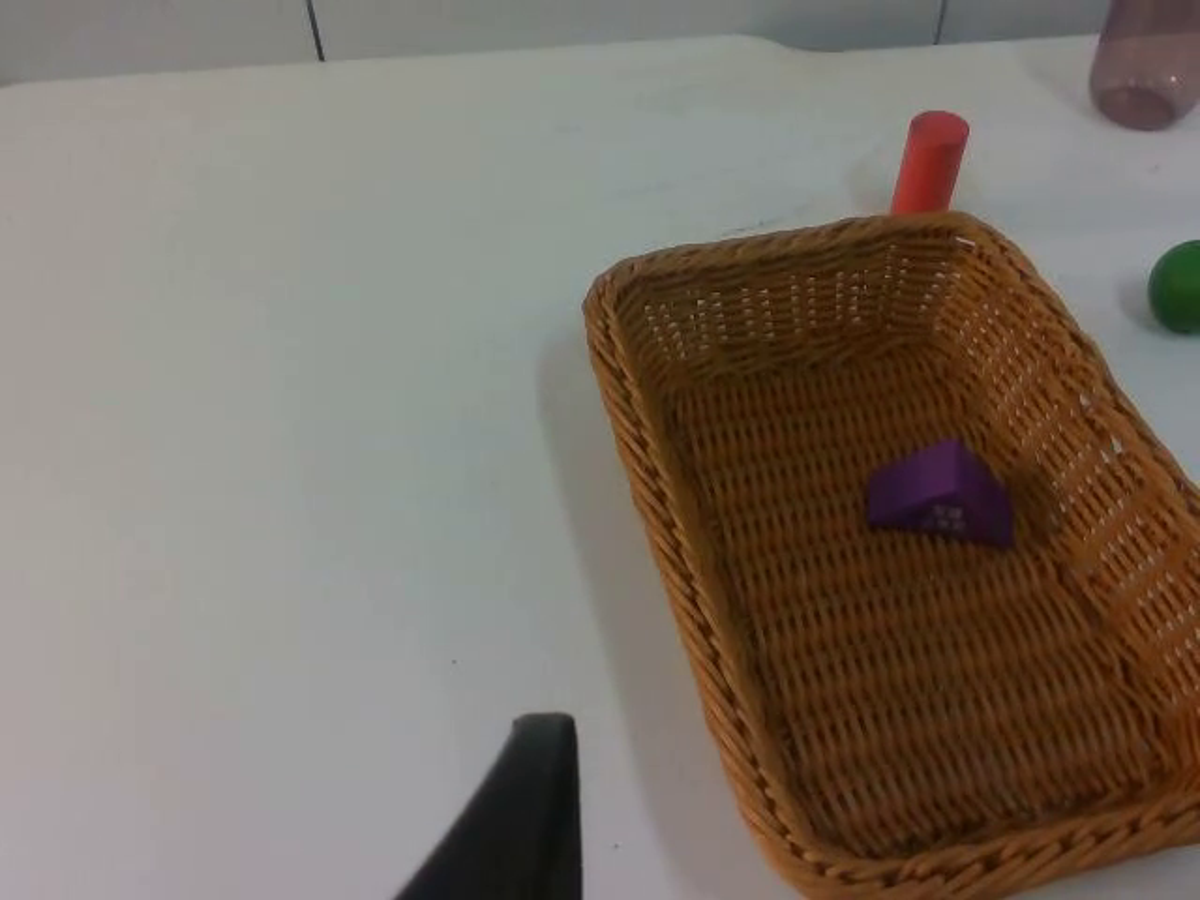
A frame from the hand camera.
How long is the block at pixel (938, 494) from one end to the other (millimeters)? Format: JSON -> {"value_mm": 58}
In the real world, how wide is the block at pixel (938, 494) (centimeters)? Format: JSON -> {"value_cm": 4.1}
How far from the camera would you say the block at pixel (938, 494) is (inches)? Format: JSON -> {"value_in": 18.7}
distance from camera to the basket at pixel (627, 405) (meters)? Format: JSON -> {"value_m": 0.471}
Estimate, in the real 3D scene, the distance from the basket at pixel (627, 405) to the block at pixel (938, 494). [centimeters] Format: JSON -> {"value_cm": 13.3}
